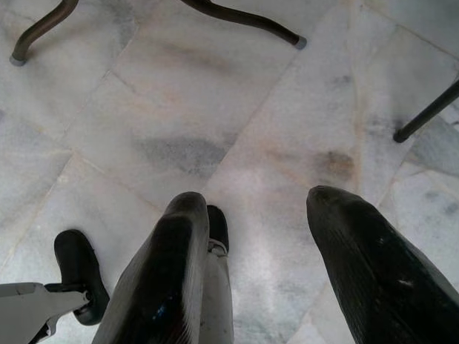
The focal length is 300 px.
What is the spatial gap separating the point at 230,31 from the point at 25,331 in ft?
2.12

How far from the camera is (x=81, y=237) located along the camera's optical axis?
2.035ft

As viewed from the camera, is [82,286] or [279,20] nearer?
[82,286]

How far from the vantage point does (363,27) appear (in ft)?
2.19

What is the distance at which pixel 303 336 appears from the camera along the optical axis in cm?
61.0

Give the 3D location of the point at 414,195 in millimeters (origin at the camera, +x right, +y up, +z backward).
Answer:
(398, -52, -640)

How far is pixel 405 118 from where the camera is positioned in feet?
2.13

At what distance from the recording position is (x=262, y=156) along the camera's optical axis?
0.64m

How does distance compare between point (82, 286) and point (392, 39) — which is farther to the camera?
point (392, 39)

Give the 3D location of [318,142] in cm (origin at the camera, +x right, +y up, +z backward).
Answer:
(19.3, 6.5, -64.4)

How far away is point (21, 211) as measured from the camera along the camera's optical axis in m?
0.64

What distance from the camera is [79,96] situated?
0.65 metres

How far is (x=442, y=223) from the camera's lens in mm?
637

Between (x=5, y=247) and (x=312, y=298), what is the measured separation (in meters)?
0.65

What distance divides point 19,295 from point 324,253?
0.46 m

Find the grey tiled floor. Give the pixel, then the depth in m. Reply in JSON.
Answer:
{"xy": [214, 133], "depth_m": 0.647}

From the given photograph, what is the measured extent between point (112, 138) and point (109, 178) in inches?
3.42
